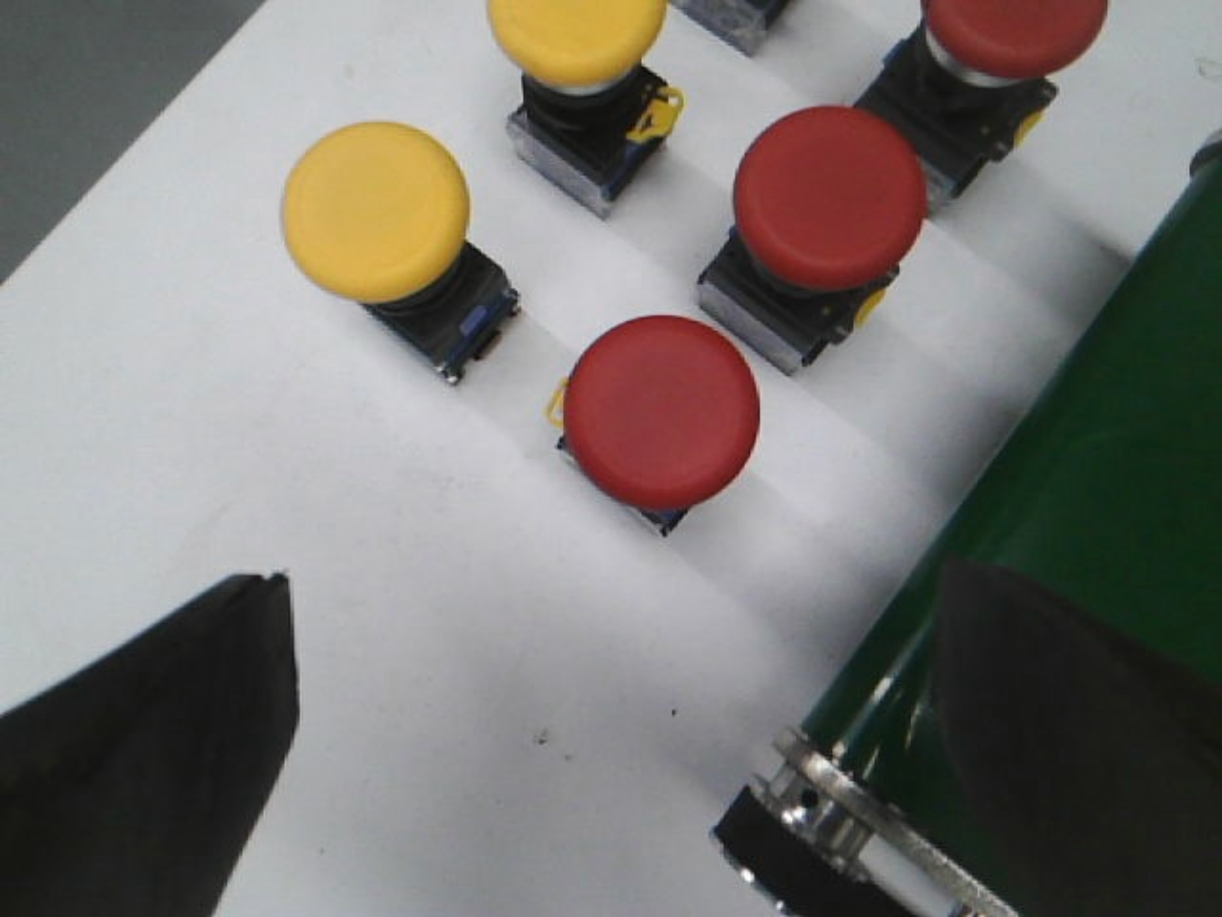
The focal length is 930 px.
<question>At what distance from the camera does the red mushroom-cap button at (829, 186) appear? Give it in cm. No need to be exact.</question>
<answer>Its depth is about 19 centimetres.</answer>
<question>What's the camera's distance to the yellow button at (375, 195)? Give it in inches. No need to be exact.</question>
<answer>That's 7 inches.</answer>
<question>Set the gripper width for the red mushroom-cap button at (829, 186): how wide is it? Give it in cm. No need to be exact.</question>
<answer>Something like 4 centimetres.</answer>
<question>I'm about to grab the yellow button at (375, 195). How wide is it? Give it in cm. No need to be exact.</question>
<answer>Approximately 4 centimetres.</answer>
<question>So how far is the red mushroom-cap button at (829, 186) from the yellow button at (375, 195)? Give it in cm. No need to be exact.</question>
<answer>Just about 9 centimetres.</answer>
